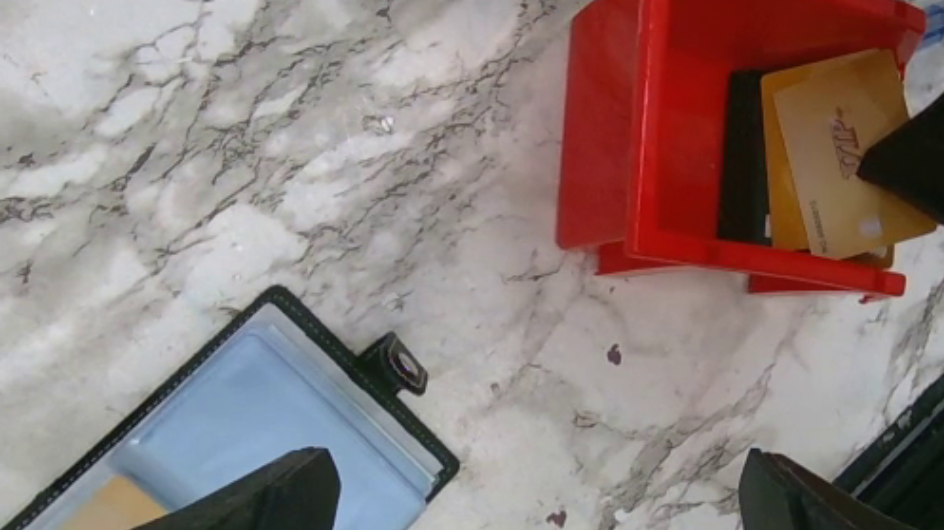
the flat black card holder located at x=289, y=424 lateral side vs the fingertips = left
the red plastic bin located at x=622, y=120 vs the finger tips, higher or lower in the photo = higher
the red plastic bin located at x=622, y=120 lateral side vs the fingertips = right
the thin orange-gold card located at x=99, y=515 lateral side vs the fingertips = left
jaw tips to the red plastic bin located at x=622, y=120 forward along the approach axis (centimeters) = 17.1
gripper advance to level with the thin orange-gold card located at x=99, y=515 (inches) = 1.7
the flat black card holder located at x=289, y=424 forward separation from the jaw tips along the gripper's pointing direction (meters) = 0.080
